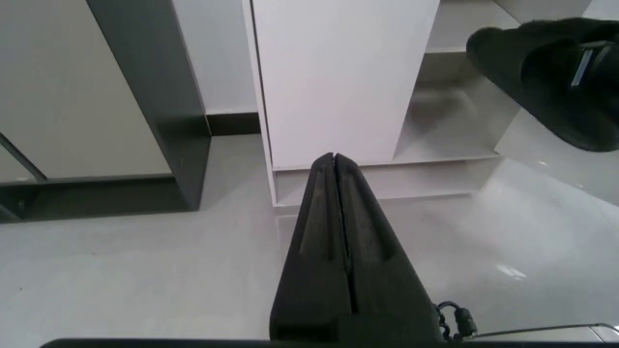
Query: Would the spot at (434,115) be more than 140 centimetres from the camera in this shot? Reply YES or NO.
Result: NO
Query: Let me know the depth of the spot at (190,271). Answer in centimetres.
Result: 57.2 centimetres
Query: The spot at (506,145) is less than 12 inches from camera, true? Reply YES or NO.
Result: NO
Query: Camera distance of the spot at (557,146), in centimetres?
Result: 51.3 centimetres
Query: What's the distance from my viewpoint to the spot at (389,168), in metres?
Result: 0.682 metres
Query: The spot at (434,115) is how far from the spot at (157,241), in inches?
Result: 23.9 inches
